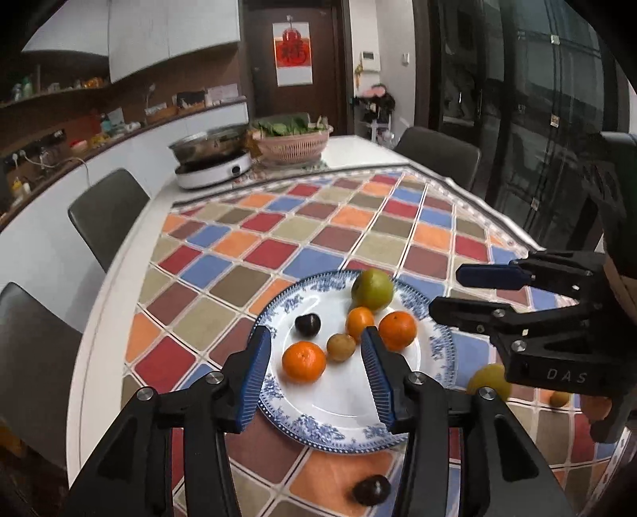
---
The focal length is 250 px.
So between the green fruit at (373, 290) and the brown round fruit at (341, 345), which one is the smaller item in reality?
the brown round fruit
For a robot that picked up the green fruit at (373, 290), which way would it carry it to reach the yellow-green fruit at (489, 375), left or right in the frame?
right
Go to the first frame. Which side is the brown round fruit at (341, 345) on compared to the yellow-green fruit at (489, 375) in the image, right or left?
left
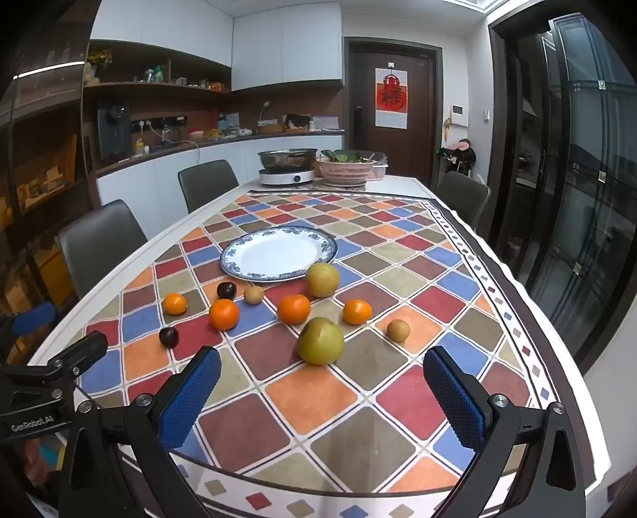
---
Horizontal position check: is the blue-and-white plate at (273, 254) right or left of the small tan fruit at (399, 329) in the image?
left
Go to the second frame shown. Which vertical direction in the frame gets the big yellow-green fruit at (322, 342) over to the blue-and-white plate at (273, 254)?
up
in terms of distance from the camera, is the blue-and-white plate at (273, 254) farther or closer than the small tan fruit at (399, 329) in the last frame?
farther
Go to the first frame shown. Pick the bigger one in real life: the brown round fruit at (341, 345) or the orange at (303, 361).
the orange
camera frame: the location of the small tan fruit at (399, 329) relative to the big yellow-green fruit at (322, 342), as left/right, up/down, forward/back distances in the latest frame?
right by 8.7 cm, then up by 0.2 cm, then forward by 3.6 cm
